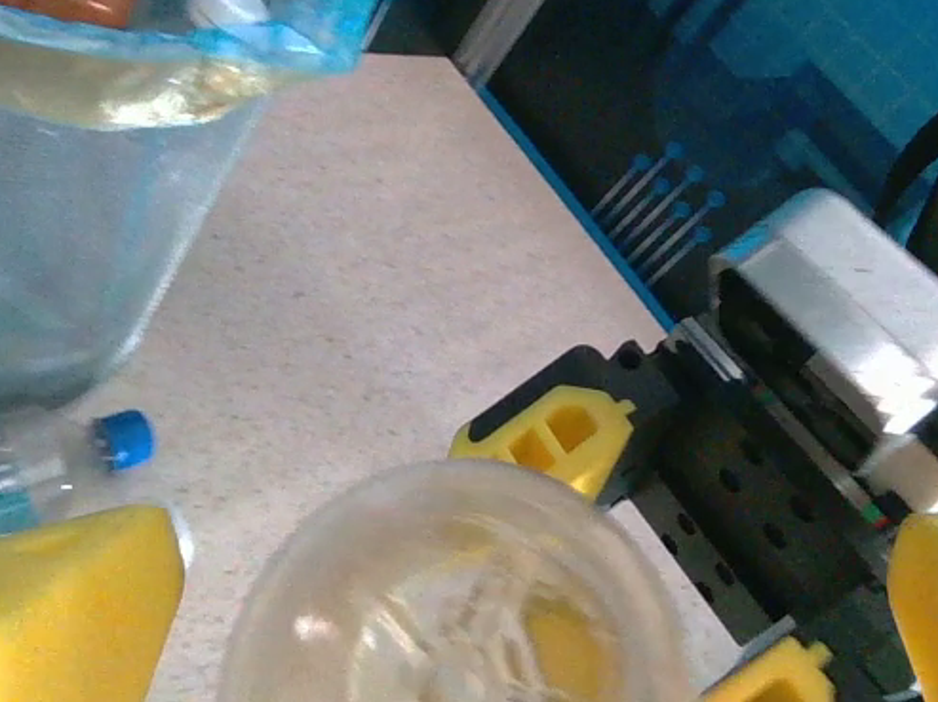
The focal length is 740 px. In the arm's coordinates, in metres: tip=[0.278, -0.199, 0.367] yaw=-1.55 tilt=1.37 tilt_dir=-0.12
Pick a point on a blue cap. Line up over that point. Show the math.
Blue cap: at (126, 438)
Spot straight below the gripper: (528, 553)
Error right in the picture ≈ -0.051 m
Error up in the picture ≈ 0.187 m
Picture right, in the arm's axes = (cos(yaw), sin(yaw)) = (cos(-1.55), sin(-1.55)) = (0.021, -1.000)
Picture up, in the arm's axes = (-sin(yaw), cos(yaw)) = (1.000, 0.021)
Move = error right * picture right + error up * picture up = -0.051 * (0.021, -1.000) + 0.187 * (1.000, 0.021) = (0.186, 0.055) m
Target = tip + move = (0.278, -0.199) + (0.186, 0.055) = (0.464, -0.144) m
Length of the move = sqrt(0.186^2 + 0.055^2) = 0.194 m
Lined up to begin with (within 0.02 m)? 0.194 >= 0.02, so no
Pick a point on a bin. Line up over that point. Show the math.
Bin: at (46, 166)
Spot straight below the gripper: (528, 553)
Error right in the picture ≈ -0.111 m
Error up in the picture ≈ 0.161 m
Picture right, in the arm's axes = (cos(yaw), sin(yaw)) = (cos(-1.55), sin(-1.55)) = (0.021, -1.000)
Picture up, in the arm's axes = (-sin(yaw), cos(yaw)) = (1.000, 0.021)
Move = error right * picture right + error up * picture up = -0.111 * (0.021, -1.000) + 0.161 * (1.000, 0.021) = (0.159, 0.114) m
Target = tip + move = (0.278, -0.199) + (0.159, 0.114) = (0.437, -0.085) m
Length of the move = sqrt(0.159^2 + 0.114^2) = 0.196 m
Lined up to begin with (within 0.02 m)? 0.196 >= 0.02, so no
